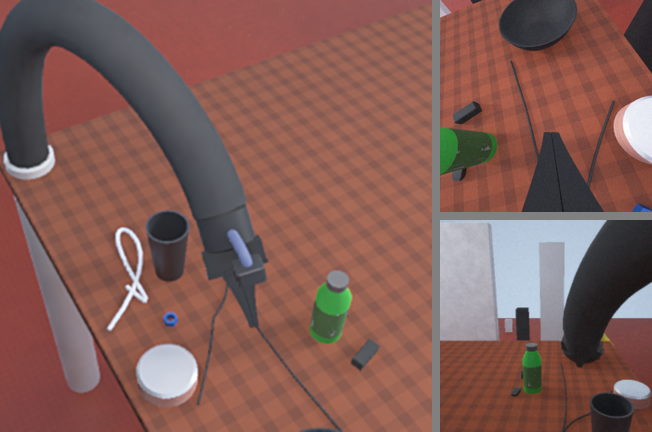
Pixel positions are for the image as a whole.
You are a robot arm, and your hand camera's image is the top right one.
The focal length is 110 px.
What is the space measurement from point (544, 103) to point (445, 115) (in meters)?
0.204

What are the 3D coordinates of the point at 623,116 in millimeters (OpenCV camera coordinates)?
(98, 13, 145)

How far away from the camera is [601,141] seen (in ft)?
0.538

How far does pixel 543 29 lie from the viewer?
9.66 inches

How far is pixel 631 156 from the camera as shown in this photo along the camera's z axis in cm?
15.7

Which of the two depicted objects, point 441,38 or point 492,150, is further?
point 441,38

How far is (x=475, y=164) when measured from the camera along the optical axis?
0.149 metres

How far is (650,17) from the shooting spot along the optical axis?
1.587ft

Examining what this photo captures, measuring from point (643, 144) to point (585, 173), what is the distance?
0.081m

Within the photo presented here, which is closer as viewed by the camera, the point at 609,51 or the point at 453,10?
the point at 609,51

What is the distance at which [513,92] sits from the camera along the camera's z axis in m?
0.212

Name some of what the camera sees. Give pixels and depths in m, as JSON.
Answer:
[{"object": "block", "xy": [467, 113], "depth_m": 0.191}, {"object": "bowl", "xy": [537, 22], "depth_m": 0.253}, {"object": "bottle", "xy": [443, 151], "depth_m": 0.099}]

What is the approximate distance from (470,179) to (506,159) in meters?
0.067

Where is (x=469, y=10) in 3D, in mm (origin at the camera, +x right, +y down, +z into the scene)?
(-223, -277, 311)

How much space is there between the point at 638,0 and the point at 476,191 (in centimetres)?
207.0

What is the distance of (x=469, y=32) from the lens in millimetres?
282

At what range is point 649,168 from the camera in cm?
15.1

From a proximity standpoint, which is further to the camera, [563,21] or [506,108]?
[563,21]
